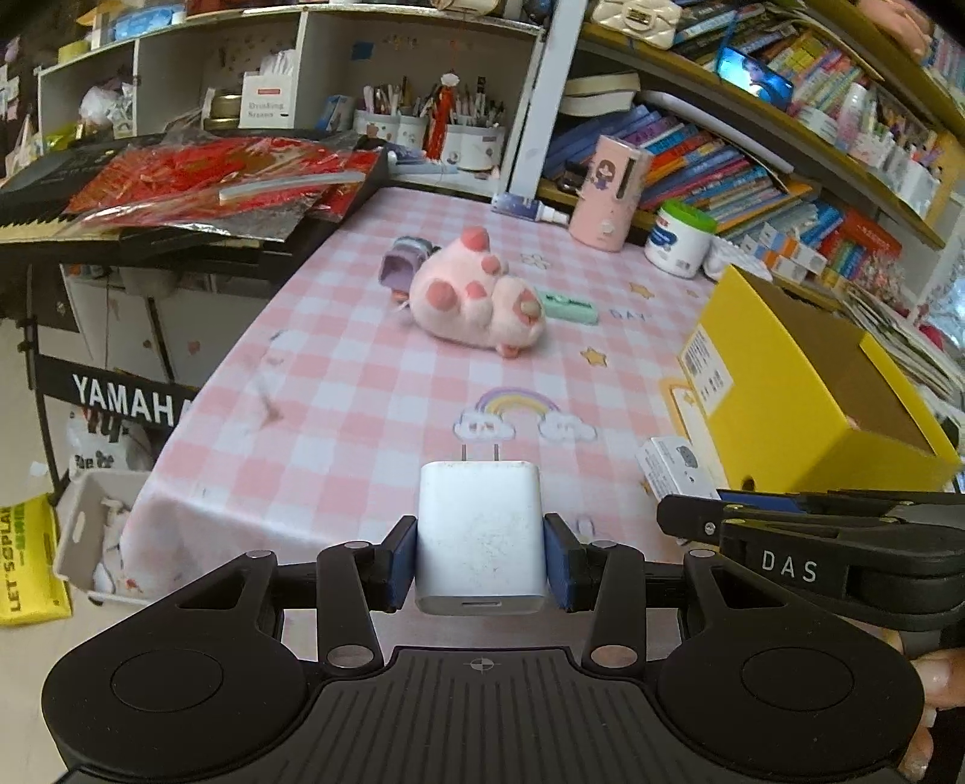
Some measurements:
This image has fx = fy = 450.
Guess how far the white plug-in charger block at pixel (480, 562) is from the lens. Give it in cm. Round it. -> Around 13 cm
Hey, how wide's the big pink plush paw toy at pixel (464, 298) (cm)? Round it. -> Around 11 cm
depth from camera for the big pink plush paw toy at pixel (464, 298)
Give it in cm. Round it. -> Around 33 cm
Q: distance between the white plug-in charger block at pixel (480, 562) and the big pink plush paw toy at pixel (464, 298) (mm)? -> Around 241 mm
